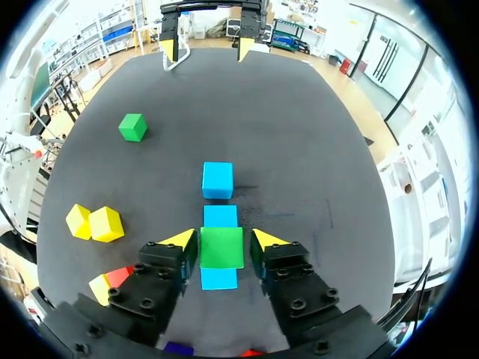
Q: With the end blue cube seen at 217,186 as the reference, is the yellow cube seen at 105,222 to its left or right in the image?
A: Left
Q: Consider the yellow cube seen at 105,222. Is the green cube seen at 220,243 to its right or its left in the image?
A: Right
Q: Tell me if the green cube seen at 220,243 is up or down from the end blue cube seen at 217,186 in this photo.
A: Down
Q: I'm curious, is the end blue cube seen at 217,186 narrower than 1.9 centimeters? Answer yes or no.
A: No
